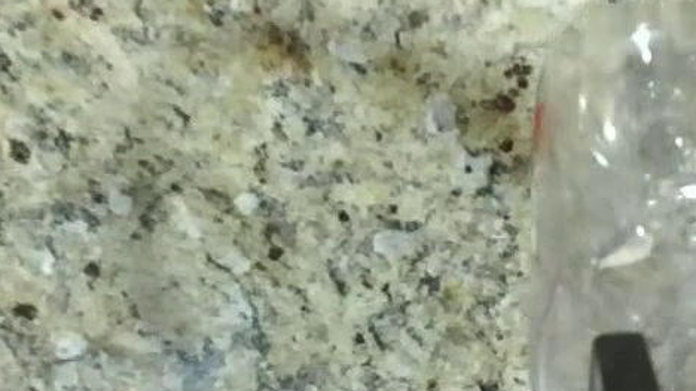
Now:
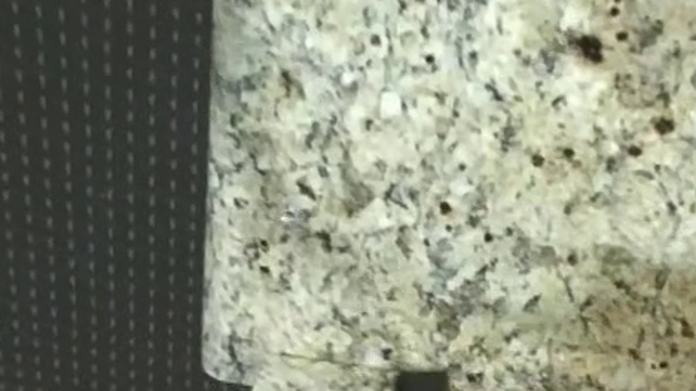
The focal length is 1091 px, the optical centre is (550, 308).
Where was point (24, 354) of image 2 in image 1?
out of view
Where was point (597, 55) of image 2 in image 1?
out of view
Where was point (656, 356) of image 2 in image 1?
out of view
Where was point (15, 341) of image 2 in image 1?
out of view
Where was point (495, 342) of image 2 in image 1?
out of view
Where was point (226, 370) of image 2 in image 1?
out of view
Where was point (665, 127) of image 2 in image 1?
out of view
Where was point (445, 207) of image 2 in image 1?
out of view
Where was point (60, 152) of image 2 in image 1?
out of view
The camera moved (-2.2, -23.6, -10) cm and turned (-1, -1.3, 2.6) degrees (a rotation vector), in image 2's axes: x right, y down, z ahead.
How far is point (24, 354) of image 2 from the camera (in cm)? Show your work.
Same point in image 1: out of view, so can't triangulate
Depth by eye ~ 149.4 cm
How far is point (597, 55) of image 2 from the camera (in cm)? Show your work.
Same point in image 1: out of view, so can't triangulate
Depth by eye ~ 39.6 cm
